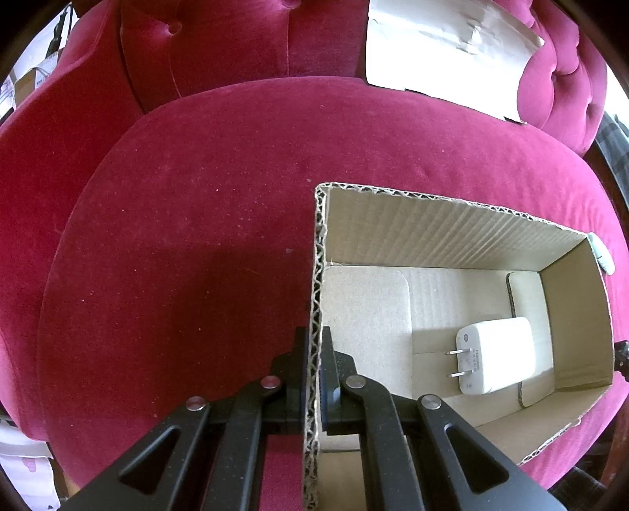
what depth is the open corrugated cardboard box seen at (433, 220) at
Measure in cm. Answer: Close to 10 cm.
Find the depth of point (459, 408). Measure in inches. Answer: Roughly 4 in.
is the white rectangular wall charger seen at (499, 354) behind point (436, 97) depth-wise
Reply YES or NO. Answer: NO.
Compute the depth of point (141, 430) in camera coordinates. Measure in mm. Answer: I'd say 107 mm.
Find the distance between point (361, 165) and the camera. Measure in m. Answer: Depth: 0.18 m.
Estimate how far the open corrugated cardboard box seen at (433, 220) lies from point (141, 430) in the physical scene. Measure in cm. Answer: It comes to 22 cm.
